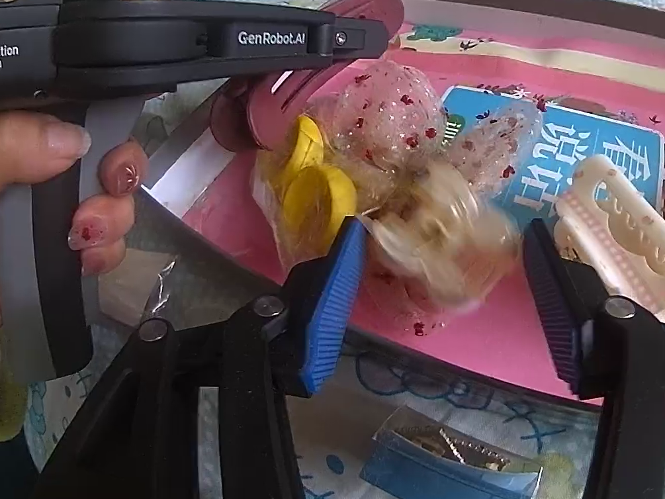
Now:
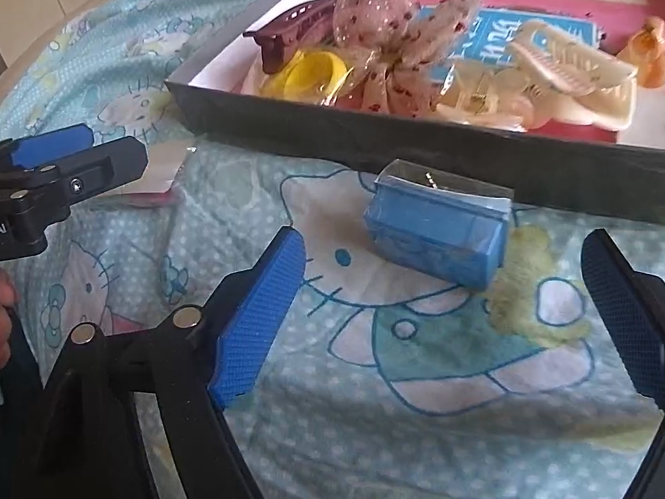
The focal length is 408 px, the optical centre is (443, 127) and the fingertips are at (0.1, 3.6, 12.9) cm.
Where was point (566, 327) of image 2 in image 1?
out of view
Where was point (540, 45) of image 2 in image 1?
[602, 206]
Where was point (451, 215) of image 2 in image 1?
[464, 493]
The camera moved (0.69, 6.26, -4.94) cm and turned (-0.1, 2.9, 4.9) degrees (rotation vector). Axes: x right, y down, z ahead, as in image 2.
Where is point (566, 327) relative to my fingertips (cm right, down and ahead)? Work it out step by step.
In image 1: out of view, so can't triangulate
Estimated depth: about 11.3 cm
Right of the camera: about 3.9 cm
Down from the camera: about 6.3 cm
From the fingertips = (right, down, depth) - fingertips = (3.9, 6.3, 11.3) - (0.1, 3.6, 12.9) = (3.8, 2.7, -1.6) cm
Between the fingers? no
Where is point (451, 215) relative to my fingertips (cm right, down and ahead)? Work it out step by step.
In image 1: (464, 493)
Lens distortion: too large to triangulate
Estimated depth: about 11.9 cm
Right of the camera = (x - centre x) * depth / focal length = (451 - 443) * 11.9 / 408 = 0.2 cm
Down from the camera = (y - centre y) * depth / focal length = (215 - 127) * 11.9 / 408 = 2.6 cm
From the fingertips = (right, down, depth) - fingertips = (0.2, 2.6, 11.9) - (0.1, 3.6, 12.9) = (0.1, -1.0, -1.0) cm
Between the fingers? maybe
